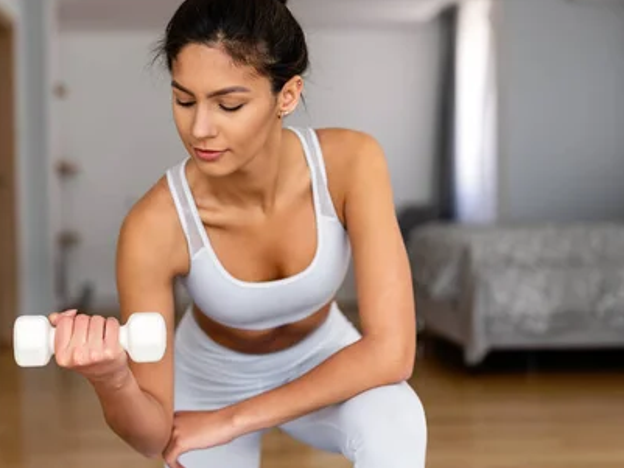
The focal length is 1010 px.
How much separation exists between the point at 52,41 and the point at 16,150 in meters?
0.86

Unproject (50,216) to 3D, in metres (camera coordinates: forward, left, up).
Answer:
(6.40, 1.67, 0.11)

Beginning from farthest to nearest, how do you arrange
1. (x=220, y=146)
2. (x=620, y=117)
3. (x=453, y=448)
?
(x=620, y=117), (x=453, y=448), (x=220, y=146)

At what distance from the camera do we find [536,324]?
449 centimetres

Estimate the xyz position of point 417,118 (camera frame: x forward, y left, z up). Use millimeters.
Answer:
(8495, -875, 954)

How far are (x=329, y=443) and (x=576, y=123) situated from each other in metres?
5.43

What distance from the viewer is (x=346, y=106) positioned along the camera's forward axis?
845 cm

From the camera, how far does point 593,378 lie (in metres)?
4.57

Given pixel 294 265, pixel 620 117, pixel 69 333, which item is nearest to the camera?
pixel 69 333

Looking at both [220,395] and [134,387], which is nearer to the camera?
[134,387]

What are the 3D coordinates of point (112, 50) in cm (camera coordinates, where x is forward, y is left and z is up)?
(842, 166, 154)

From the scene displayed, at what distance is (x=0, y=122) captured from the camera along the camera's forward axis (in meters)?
5.89

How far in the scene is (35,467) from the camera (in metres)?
2.93

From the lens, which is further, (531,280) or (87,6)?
(87,6)

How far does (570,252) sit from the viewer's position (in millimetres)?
4581

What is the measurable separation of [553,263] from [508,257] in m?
0.20

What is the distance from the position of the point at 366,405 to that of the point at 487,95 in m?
6.02

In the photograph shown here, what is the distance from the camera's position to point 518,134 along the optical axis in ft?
21.8

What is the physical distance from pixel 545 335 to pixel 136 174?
473cm

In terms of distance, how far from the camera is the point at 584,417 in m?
3.70

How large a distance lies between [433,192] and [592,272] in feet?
13.0

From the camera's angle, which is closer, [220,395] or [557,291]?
[220,395]

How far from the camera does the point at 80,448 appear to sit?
320cm
